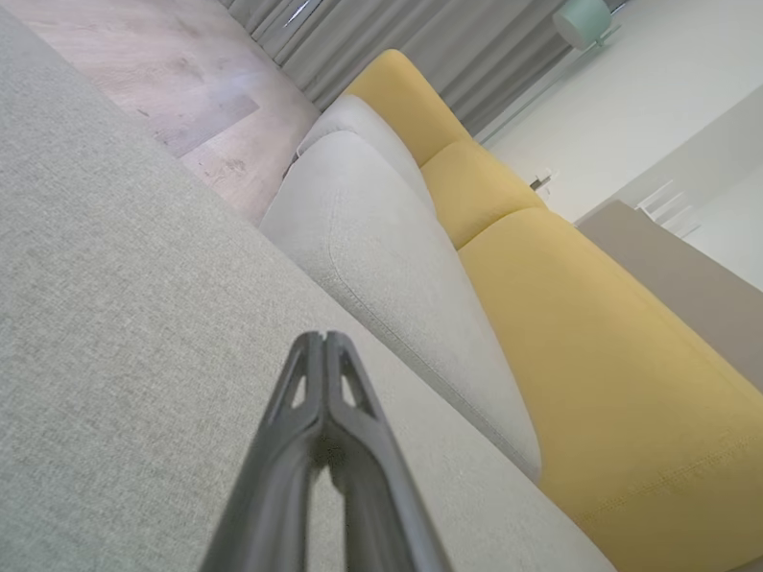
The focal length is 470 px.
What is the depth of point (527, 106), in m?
3.039
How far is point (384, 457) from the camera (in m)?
0.072
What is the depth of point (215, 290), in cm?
28.0
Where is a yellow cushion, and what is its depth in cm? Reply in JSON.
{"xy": [676, 464], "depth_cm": 70.1}
